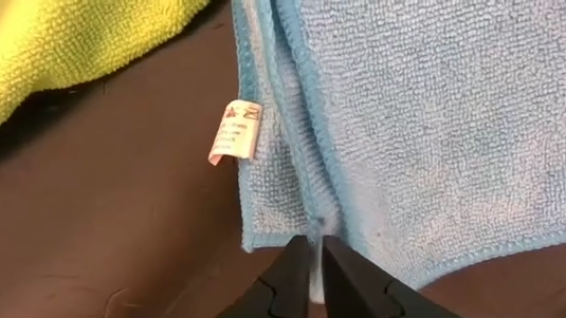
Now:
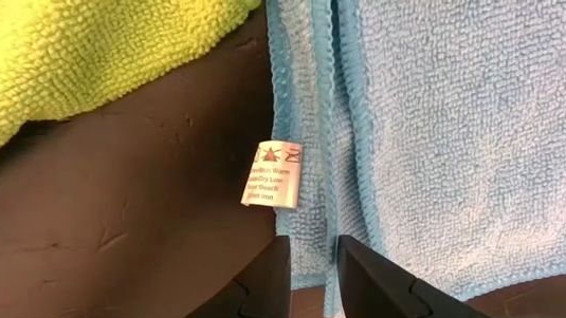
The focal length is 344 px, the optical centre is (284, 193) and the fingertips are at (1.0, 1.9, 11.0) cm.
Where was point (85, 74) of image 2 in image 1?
[83, 47]
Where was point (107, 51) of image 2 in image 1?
[101, 30]
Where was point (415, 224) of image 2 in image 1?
[378, 188]
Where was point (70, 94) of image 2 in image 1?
[71, 62]
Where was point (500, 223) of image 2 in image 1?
[458, 187]
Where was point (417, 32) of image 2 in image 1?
[355, 1]
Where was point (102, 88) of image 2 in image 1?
[98, 61]
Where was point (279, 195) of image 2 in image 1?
[235, 145]
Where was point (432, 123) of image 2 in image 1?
[379, 85]
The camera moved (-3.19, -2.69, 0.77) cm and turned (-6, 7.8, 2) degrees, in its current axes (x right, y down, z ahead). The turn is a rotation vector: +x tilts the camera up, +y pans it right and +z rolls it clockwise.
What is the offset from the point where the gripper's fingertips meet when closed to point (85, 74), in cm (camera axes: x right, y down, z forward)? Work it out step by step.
In image 1: (83, 47)
Lens distortion: small
Corrected for the turn = (83, 47) rotated by (6, -7.8, -2) degrees = (-6, -6)
Disparity in x = -6 - 85 = -91 px
Pixels from centre = -6 - 284 = -290 px
Depth = (focal length * move right - pixels from centre * move ahead) / disparity = (344 * (-3.19) - (-290) * 0.77) / (-91) = (-1097.36 - (-223.3)) / (-91) = -874.06 / (-91) = 9.6 cm
Right of the camera = (x - centre x) * depth / focal length = (85 - 284) * 9.6 / 344 = -5.6 cm
Down from the camera = (y - centre y) * depth / focal length = (74 - 193) * 9.6 / 344 = -3.3 cm
Offset = (right, down, depth) - fingertips = (-5.6, -3.3, 9.6) - (1.0, 1.9, 11.0) = (-6.6, -5.2, -1.4) cm
Between the fingers? no
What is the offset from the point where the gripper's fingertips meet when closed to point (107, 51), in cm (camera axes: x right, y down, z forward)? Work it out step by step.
In image 1: (101, 30)
Lens distortion: small
Corrected for the turn = (101, 30) rotated by (6, -7.8, -2) degrees = (14, -26)
Disparity in x = 14 - 107 = -93 px
Pixels from centre = 14 - 284 = -270 px
Depth = (focal length * move right - pixels from centre * move ahead) / disparity = (344 * (-3.19) - (-270) * 0.77) / (-93) = (-1097.36 - (-207.9)) / (-93) = -889.46 / (-93) = 9.6 cm
Right of the camera = (x - centre x) * depth / focal length = (107 - 284) * 9.6 / 344 = -4.9 cm
Down from the camera = (y - centre y) * depth / focal length = (51 - 193) * 9.6 / 344 = -4.0 cm
Offset = (right, down, depth) - fingertips = (-4.9, -4.0, 9.6) - (1.0, 1.9, 11.0) = (-5.9, -5.9, -1.4) cm
Between the fingers? no
